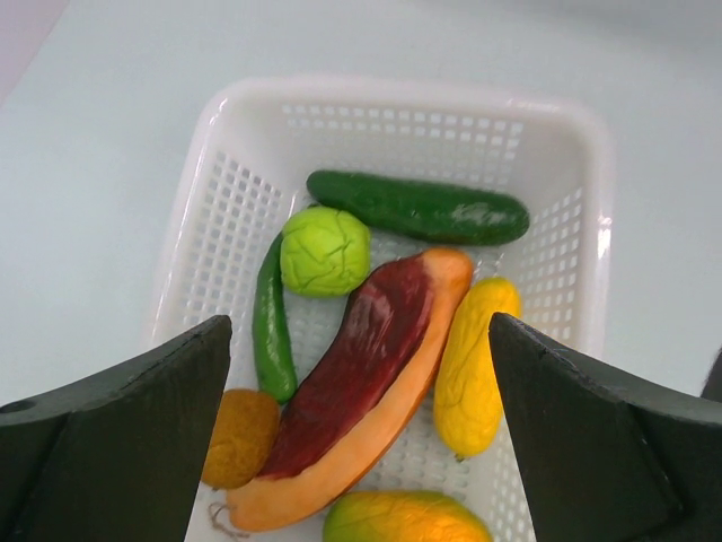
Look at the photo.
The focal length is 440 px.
Operator: Tell me how far into the scene the surface at (447, 219) sits, measured from the camera. Tell me briefly.
Robot: Close to 31.1 centimeters.
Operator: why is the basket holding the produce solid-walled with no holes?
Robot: It isn't solid, its walls and base are full of small holes.
Operator: Can you tell how far the white slotted basket near (262, 93) is from the camera? Tell me briefly.
Robot: It's roughly 29.5 centimeters from the lens.
Operator: How far from the camera would you say the green pepper near (271, 322) is? Tell me briefly.
Robot: Maybe 33.0 centimeters.
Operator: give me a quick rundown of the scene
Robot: A white perforated basket sits on a pale tabletop with what look like toy or real fruits and vegetables in it. There's a dark green cucumber, a round lime-green item, a thin green pepper-like piece, a brown lump, a long orange piece with a dark red middle, a yellow one and an orange-green one. Two dark gripper fingers reach in from the lower left and right.
Operator: how far away is the surface at (496, 394) from the camera in this shot
Tell me briefly.
Robot: The depth is 27.5 centimeters.
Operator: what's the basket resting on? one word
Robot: Table
